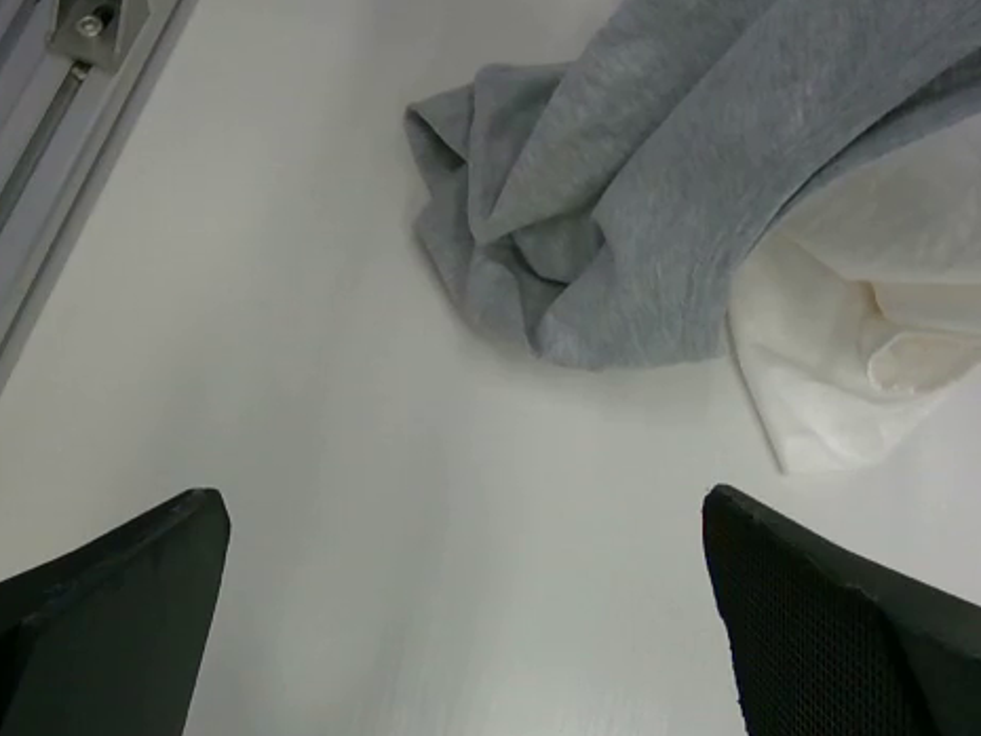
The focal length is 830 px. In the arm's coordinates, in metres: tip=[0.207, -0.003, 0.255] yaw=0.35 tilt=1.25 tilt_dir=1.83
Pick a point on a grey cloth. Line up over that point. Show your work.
Grey cloth: pixel (809, 32)
Going straight down, the gripper lands at: (334, 633)
Offset right in the picture ≈ 0.130 m
Offset up in the picture ≈ 0.178 m
Picture right, in the arm's axes = (cos(yaw), sin(yaw)) = (cos(0.35), sin(0.35)) = (0.939, 0.343)
Picture up, in the arm's axes = (-sin(yaw), cos(yaw)) = (-0.343, 0.939)
Move = offset right × picture right + offset up × picture up = 0.130 × (0.939, 0.343) + 0.178 × (-0.343, 0.939) = (0.061, 0.212) m
Target = tip + move = (0.207, -0.003) + (0.061, 0.212) = (0.268, 0.209) m
Length of the move = √(0.061² + 0.212²) = 0.221 m
Lined up before moving (within 0.02 m)? 0.221 ≥ 0.02, so no
